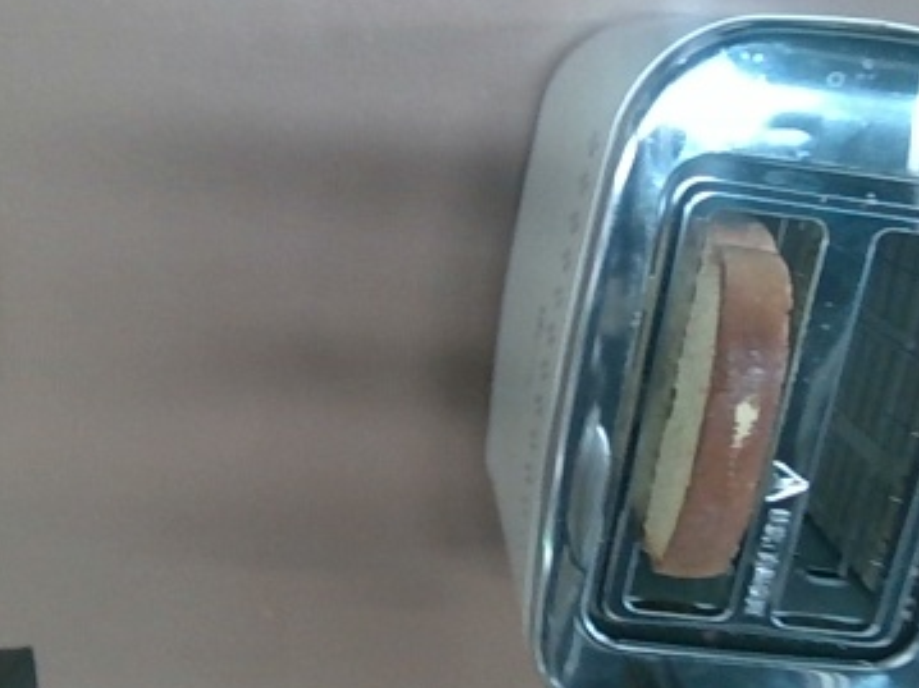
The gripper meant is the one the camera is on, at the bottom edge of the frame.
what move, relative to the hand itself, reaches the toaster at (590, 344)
The toaster at (590, 344) is 2.8 inches right, 1.4 inches up and 6.0 inches forward.
